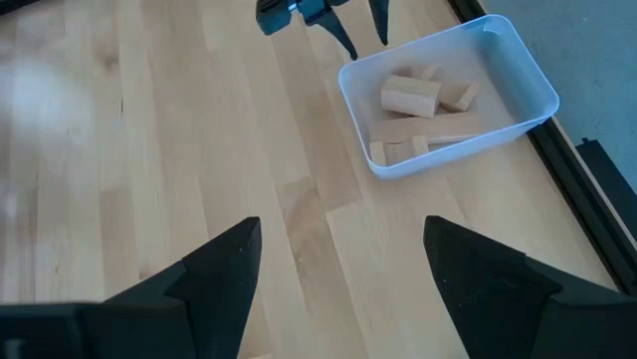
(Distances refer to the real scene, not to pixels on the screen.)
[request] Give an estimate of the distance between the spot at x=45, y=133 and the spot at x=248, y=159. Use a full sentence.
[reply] The direct distance between the spot at x=45, y=133 and the spot at x=248, y=159 works out to 33.3 cm.
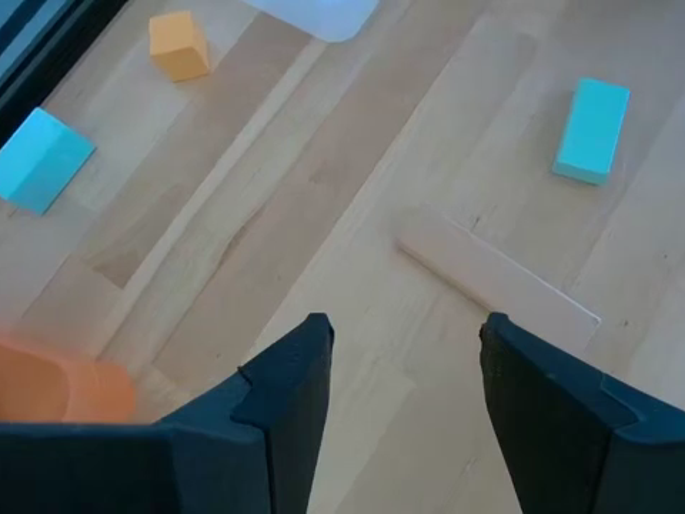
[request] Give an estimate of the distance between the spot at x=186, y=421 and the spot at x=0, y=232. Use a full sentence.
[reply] The direct distance between the spot at x=186, y=421 and the spot at x=0, y=232 works out to 34.4 cm.
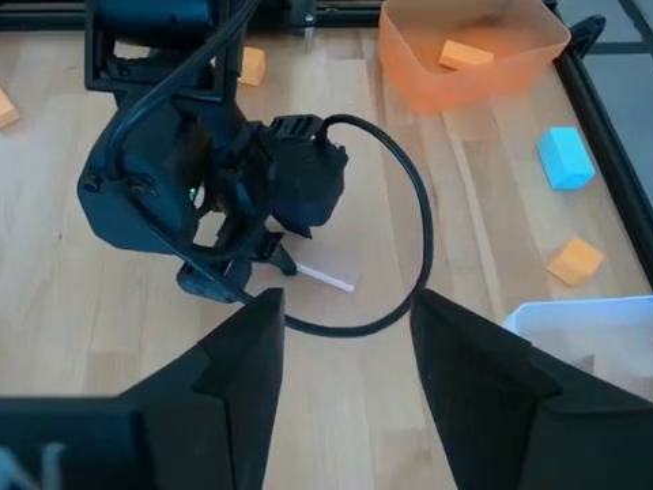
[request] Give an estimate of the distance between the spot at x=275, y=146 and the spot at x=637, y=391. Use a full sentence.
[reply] The direct distance between the spot at x=275, y=146 and the spot at x=637, y=391 works out to 35.3 cm.
